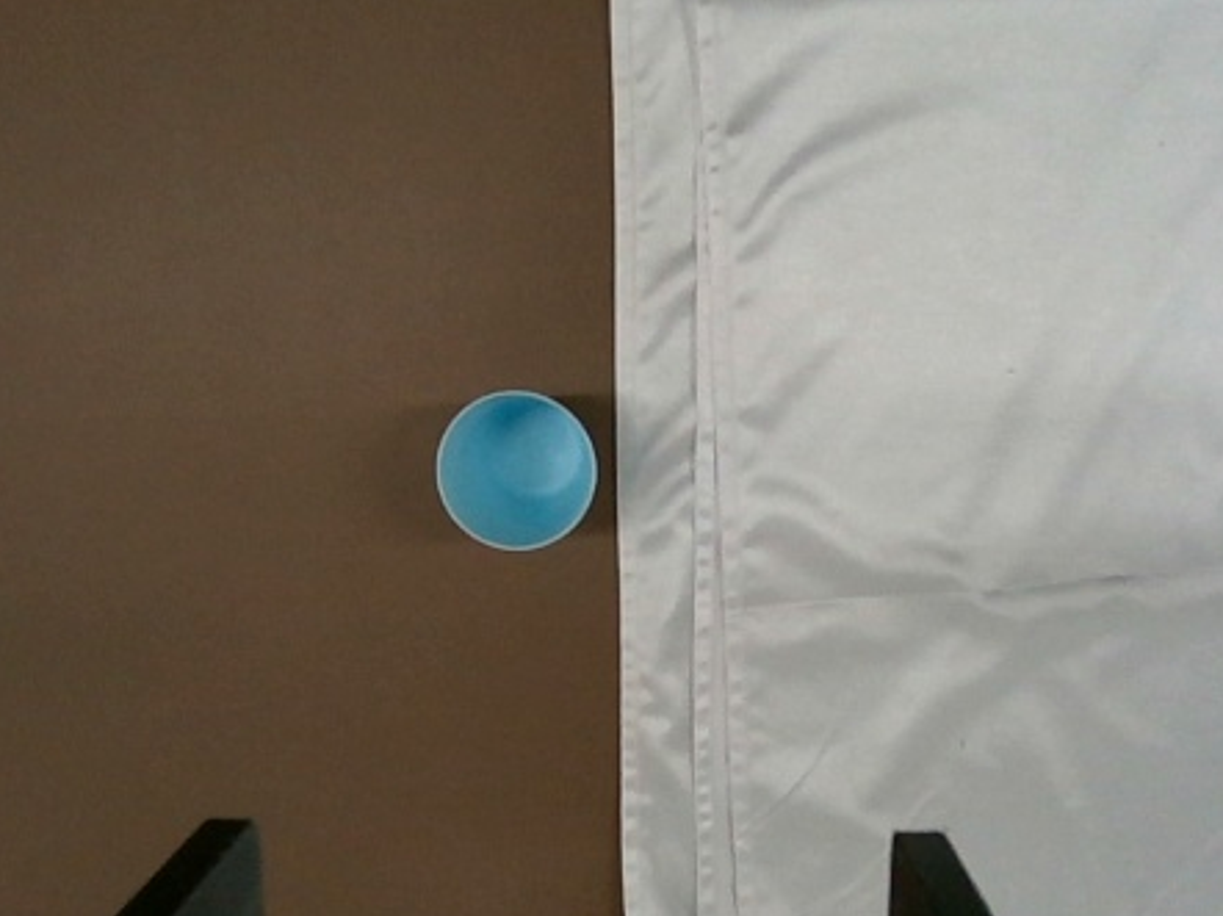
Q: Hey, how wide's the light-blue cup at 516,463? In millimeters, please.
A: 85 millimeters
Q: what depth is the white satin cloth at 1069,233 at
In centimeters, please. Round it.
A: 57 centimeters
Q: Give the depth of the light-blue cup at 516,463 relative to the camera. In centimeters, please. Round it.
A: 60 centimeters
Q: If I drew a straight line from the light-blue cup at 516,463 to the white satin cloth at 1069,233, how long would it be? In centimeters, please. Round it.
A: 32 centimeters
